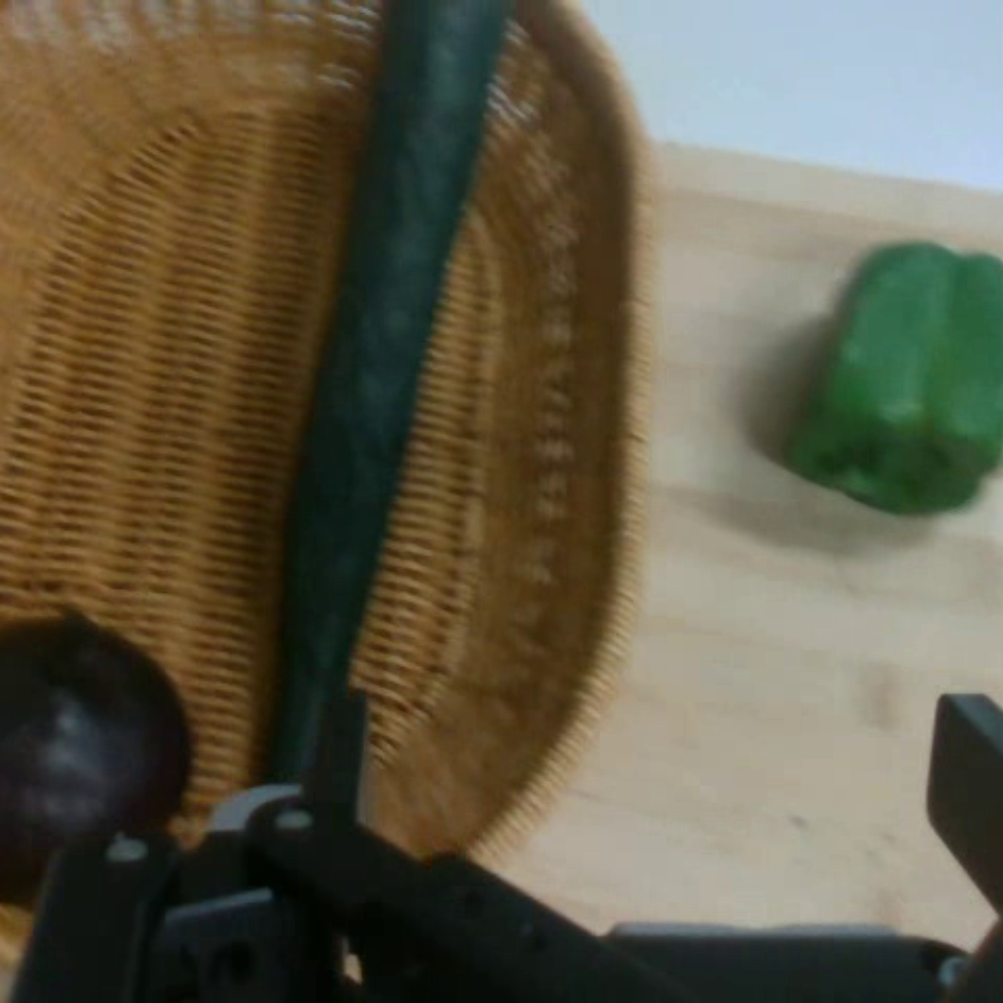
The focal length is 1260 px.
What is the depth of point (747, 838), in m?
0.404
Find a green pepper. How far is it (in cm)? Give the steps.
Pixel: (918, 377)
Edge pixels: (868, 504), (976, 252)
Size in pixels = sqrt((976 - 868)^2 + (504 - 252)^2) = 274 px
Physical size ≈ 8.8 cm
Distance from the camera = focal length * physical size / size in pixels = 1260 * 8.8 / 274 = 40.5 cm
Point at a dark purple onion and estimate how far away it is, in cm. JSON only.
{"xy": [42, 740], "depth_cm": 36.1}
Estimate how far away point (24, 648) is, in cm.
37.8
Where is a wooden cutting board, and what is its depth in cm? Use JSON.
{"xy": [767, 692], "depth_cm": 42.0}
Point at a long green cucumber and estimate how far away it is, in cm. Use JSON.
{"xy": [381, 356], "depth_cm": 38.2}
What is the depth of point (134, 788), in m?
0.370
